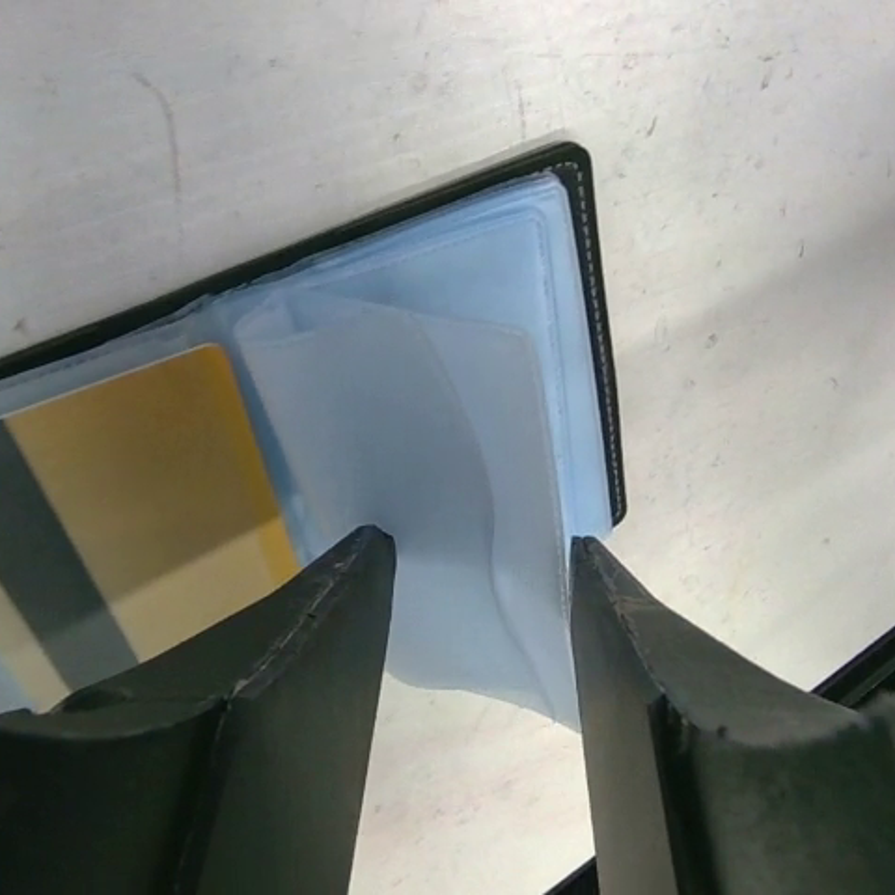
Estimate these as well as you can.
To reach the horizontal middle of the picture, the gold credit card must slide right.
Horizontally, the gripper falls on this side of the card holder @ column 40, row 517 in the photo: right
